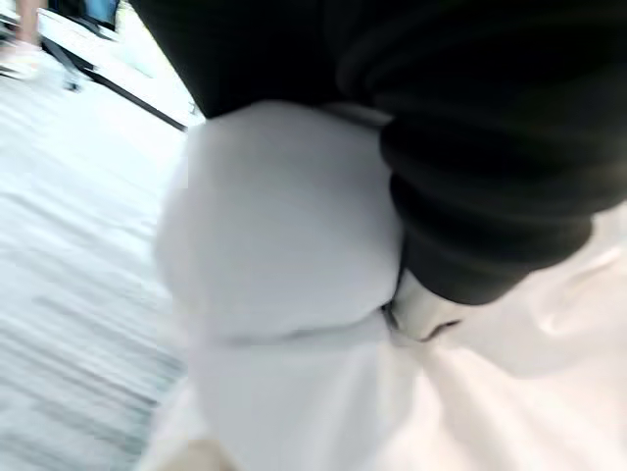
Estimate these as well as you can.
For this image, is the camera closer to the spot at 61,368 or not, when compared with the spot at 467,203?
No.
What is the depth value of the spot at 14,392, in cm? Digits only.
47.9
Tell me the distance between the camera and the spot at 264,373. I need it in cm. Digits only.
13.3
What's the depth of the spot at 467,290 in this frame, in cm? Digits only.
9.6
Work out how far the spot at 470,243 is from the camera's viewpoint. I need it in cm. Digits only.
7.8
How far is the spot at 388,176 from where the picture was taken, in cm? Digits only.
9.4
